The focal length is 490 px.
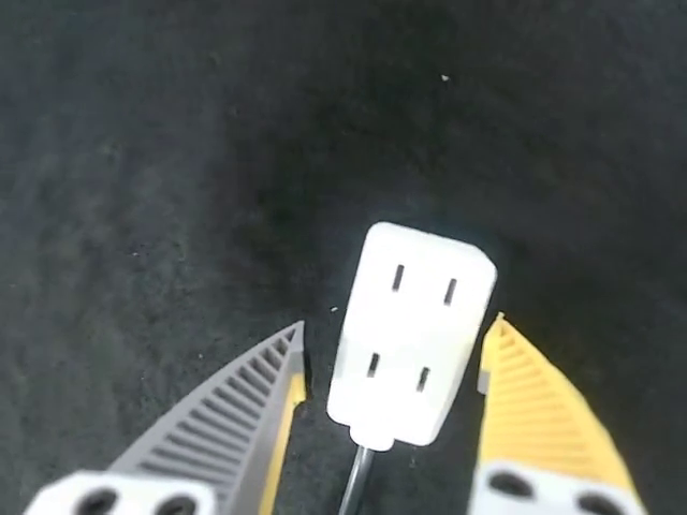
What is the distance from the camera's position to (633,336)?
0.136m

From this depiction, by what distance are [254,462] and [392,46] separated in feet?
0.342

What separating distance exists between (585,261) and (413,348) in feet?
0.187

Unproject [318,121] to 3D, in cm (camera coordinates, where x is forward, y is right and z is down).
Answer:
(13.3, -0.4, -3.5)

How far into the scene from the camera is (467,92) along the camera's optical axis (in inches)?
5.08

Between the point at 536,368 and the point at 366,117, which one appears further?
the point at 366,117

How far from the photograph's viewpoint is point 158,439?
85 mm

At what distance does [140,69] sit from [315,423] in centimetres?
11.3

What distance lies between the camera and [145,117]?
5.37 inches

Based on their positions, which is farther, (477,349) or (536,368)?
(477,349)

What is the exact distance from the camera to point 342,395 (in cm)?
11.9

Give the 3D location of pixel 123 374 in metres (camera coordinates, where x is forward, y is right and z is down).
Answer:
(0.150, -0.063, 0.038)

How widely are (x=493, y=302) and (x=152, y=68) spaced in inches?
4.48

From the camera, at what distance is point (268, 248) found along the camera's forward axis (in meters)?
0.140

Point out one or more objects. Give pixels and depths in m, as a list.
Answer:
- socket [411, 334]: 0.113 m

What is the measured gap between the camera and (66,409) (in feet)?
0.504

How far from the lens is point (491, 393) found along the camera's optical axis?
10.3 centimetres
